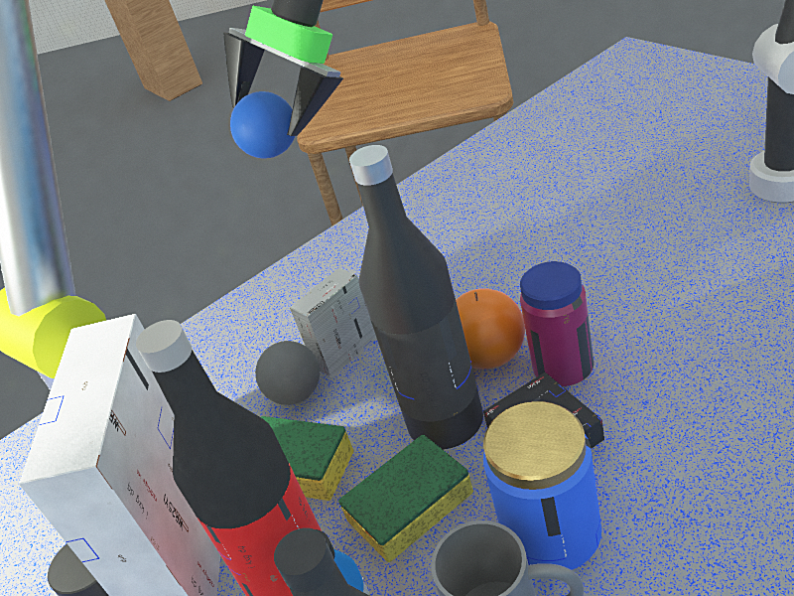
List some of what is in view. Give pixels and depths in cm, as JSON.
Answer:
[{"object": "sponge", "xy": [406, 497], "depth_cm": 73.2}, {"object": "ball", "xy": [287, 372], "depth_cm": 85.5}]

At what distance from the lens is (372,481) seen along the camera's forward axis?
2.475ft

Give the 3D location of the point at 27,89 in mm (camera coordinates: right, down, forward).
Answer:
(-287, -161, 661)

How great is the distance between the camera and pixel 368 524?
0.72 m

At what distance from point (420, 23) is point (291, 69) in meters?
0.52

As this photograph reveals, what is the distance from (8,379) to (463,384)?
168.4 cm

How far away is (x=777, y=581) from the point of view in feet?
2.08

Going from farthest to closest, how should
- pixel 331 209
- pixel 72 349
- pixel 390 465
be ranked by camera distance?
pixel 331 209 > pixel 390 465 > pixel 72 349

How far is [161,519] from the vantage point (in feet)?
2.17

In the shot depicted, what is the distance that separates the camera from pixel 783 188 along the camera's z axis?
948mm

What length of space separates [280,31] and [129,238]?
1.82m

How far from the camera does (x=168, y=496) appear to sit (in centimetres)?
68.3

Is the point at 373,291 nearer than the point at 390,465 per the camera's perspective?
Yes

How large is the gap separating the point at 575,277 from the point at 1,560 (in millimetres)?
612

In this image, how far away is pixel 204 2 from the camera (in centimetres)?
386.4

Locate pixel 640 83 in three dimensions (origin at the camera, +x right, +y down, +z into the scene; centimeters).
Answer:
(35.6, -31.3, 124.5)

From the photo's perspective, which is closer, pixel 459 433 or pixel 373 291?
pixel 373 291

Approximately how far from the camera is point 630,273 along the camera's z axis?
36.74 inches
